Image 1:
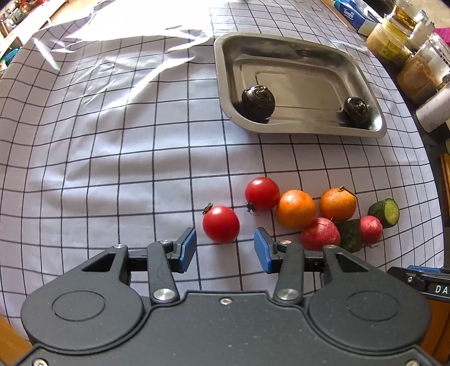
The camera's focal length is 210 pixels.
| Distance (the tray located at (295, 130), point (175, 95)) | 16 cm |
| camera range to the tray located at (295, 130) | 22 cm |
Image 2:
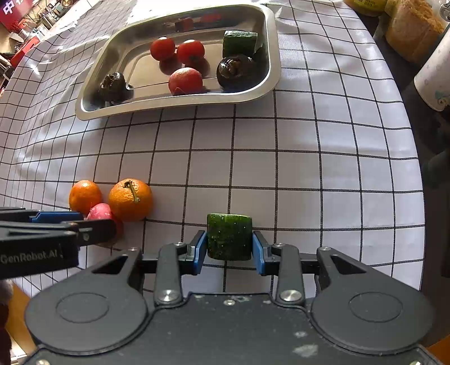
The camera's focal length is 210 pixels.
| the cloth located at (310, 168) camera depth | 18 cm |
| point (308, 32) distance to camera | 22 cm |
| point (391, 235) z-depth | 15 cm |
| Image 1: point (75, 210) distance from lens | 20 cm |
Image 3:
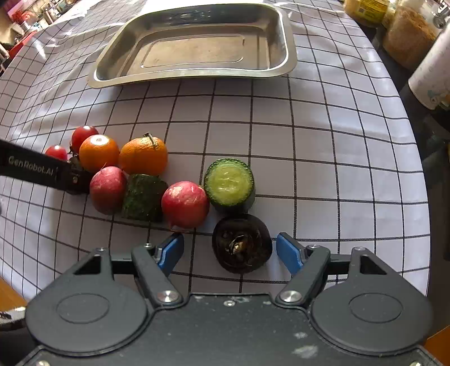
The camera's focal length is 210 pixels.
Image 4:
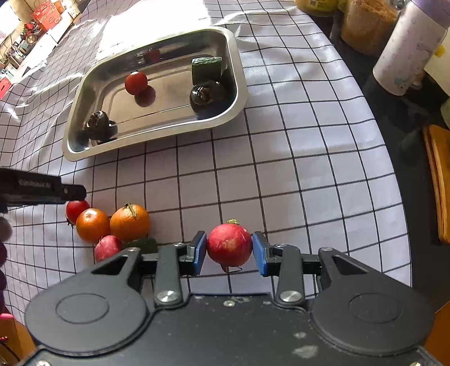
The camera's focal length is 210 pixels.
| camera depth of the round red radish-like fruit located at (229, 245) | 12 cm |
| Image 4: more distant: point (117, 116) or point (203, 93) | point (117, 116) |
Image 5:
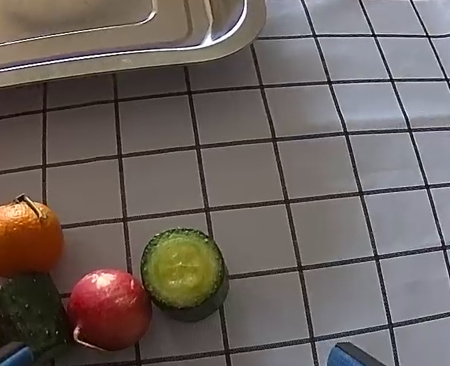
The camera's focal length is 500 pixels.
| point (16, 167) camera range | 26 cm |
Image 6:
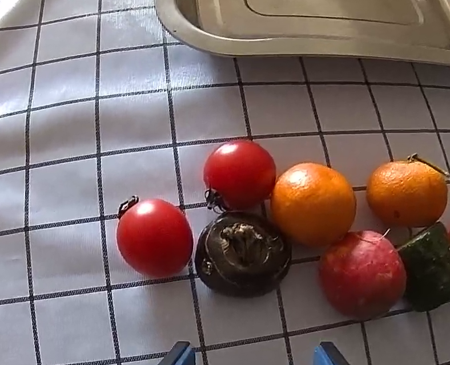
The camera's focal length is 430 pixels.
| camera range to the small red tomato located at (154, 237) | 18 cm |
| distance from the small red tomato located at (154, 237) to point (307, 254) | 8 cm |
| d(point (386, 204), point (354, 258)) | 4 cm |
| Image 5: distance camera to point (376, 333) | 24 cm |
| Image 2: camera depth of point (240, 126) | 20 cm |
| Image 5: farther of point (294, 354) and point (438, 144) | point (438, 144) |
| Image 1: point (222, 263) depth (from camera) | 20 cm |
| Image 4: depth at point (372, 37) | 21 cm |
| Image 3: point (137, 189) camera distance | 15 cm |
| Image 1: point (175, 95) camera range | 25 cm |
